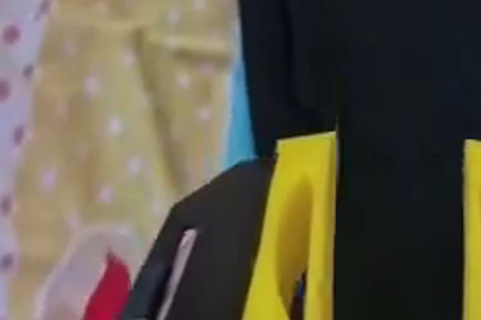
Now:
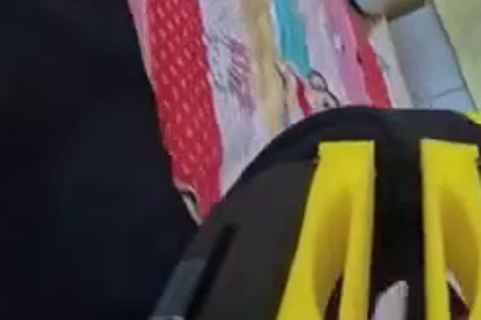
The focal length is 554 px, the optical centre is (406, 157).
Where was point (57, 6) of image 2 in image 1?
out of view
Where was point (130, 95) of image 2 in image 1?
out of view
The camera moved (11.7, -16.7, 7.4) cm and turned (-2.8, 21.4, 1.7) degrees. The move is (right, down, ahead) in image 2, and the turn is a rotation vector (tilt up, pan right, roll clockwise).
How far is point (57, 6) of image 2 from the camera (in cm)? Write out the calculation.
Match in image 1: out of view, so can't triangulate
Depth by eye: about 41.6 cm
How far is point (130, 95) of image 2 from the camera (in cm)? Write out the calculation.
Match in image 1: out of view, so can't triangulate
Depth by eye: about 47.5 cm
